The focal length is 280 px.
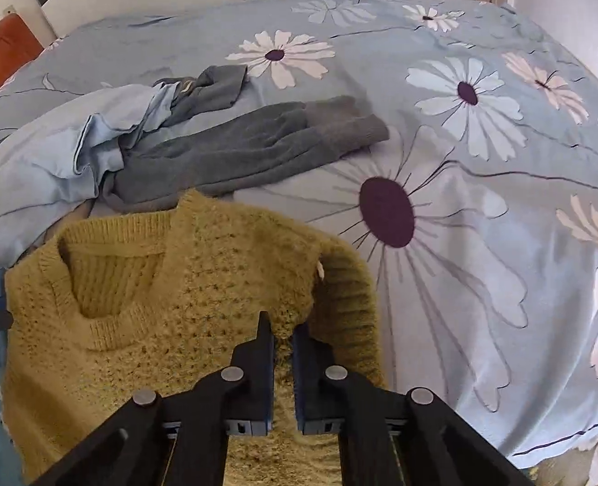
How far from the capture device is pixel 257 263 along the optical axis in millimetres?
133

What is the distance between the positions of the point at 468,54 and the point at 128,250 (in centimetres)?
51.3

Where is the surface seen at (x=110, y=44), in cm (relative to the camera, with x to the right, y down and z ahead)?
(-64.7, -71.7, 63.0)

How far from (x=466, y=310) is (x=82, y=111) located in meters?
0.435

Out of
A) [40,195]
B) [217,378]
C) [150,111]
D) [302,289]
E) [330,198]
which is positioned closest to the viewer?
[217,378]

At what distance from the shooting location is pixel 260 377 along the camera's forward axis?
80mm

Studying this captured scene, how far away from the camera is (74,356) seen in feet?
0.455

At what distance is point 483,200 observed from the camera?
0.495 ft

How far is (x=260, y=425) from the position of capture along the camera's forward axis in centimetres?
6.4

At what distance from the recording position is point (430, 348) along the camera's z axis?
127mm

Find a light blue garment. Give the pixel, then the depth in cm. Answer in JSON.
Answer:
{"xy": [47, 163], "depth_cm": 20.9}

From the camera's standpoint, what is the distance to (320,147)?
0.201m

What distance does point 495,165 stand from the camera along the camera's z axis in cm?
20.4

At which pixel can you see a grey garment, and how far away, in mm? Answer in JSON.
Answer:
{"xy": [243, 149], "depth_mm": 209}

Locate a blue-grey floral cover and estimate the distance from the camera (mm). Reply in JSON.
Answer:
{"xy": [483, 172], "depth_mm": 200}

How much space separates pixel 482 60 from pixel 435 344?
16.64 inches

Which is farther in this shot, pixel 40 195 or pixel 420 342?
pixel 40 195

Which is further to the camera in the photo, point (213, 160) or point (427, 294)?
point (213, 160)

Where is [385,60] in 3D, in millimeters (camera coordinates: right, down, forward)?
(123, -248, 310)

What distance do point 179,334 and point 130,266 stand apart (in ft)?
0.252
